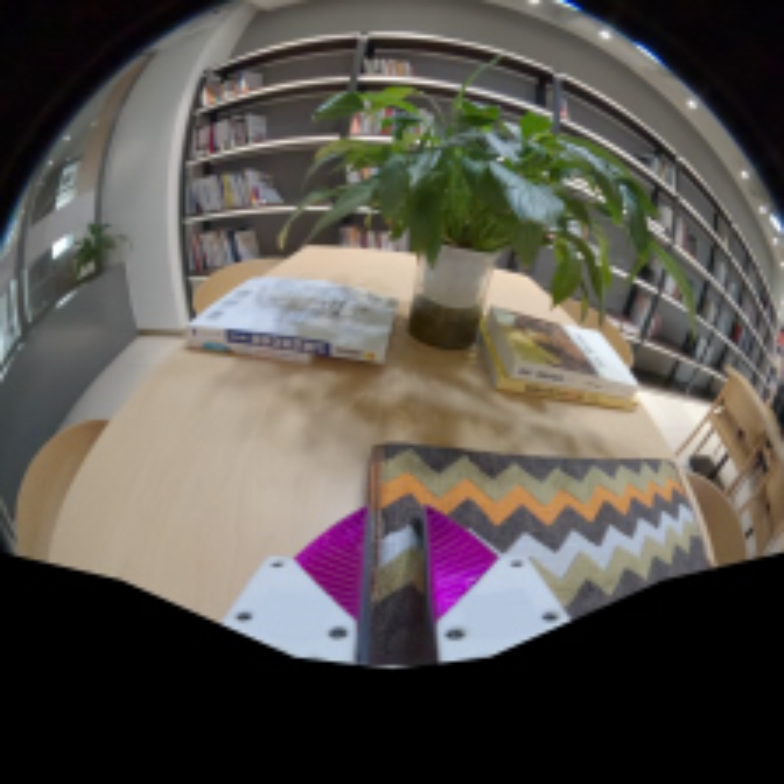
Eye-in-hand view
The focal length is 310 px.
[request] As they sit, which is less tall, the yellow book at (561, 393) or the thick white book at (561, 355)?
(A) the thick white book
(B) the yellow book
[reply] (B) the yellow book
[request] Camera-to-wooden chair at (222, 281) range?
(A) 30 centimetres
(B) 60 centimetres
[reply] (B) 60 centimetres
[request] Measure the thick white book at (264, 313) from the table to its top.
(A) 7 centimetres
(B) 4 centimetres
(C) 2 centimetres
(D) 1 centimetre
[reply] (B) 4 centimetres
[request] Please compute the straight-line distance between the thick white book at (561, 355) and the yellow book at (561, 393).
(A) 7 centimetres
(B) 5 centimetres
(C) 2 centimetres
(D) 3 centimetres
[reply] (B) 5 centimetres
